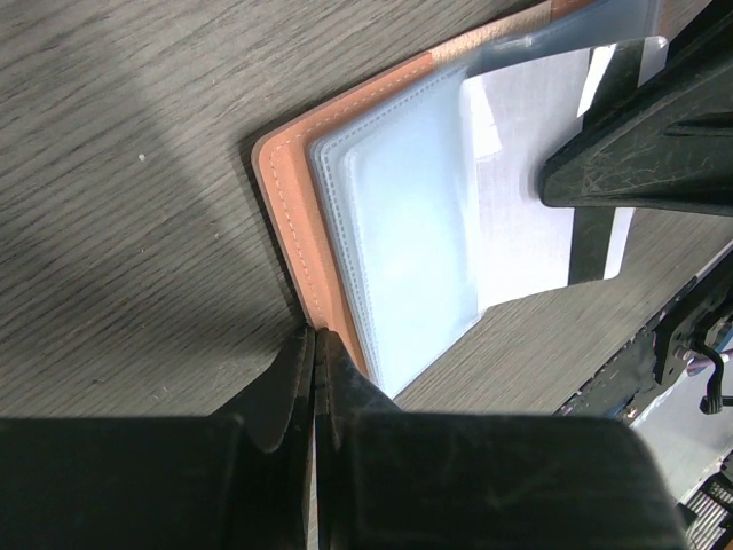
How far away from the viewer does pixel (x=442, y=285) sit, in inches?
6.6in
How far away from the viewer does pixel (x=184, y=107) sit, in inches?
4.0in
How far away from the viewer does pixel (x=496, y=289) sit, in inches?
7.4in
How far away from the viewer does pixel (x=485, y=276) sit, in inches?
7.2in
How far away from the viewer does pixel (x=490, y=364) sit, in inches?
9.1in
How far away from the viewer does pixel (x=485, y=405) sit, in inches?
9.7in
